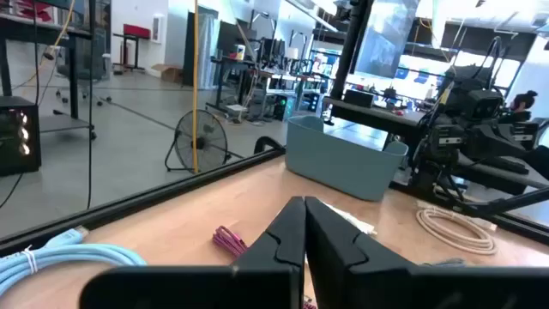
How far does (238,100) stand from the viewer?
523.8 cm

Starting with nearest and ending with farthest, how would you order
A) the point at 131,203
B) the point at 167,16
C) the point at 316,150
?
1. the point at 131,203
2. the point at 316,150
3. the point at 167,16

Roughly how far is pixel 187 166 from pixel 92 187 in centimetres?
72.7

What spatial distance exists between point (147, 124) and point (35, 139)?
66.56 inches

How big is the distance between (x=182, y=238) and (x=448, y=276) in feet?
1.232

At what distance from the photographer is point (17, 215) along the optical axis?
1587 mm

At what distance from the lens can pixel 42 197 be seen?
177.6 centimetres

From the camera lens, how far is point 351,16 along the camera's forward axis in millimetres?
975

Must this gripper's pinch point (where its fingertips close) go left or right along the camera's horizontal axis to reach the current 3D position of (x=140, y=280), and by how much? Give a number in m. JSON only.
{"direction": "left", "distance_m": 0.028}

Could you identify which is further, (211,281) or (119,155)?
(119,155)

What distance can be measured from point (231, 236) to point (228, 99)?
5.296 m

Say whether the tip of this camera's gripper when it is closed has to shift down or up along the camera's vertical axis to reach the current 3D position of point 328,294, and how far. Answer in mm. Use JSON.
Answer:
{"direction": "down", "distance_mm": 18}

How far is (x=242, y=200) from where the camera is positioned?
19.51 inches

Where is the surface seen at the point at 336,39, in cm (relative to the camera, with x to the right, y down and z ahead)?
(116.0, -228.9, 537.0)

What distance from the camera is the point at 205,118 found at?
2403mm

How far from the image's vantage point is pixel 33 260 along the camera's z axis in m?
0.268

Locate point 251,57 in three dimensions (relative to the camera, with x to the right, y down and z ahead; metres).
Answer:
(-0.421, -1.682, 4.666)

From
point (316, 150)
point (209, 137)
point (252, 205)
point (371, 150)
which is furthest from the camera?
point (209, 137)

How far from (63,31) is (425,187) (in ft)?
9.078

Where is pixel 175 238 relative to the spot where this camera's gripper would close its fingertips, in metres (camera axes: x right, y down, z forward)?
(-0.144, 0.088, 0.256)

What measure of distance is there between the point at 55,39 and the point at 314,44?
427.6 cm

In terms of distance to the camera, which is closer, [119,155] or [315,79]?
[119,155]

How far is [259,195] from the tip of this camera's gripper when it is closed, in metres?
0.426

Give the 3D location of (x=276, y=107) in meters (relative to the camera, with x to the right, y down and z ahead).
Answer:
(-0.004, -0.968, 5.451)

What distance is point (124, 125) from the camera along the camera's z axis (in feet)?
11.144

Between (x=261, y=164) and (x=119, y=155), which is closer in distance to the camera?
(x=261, y=164)

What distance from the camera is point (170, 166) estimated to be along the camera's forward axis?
2.627 metres
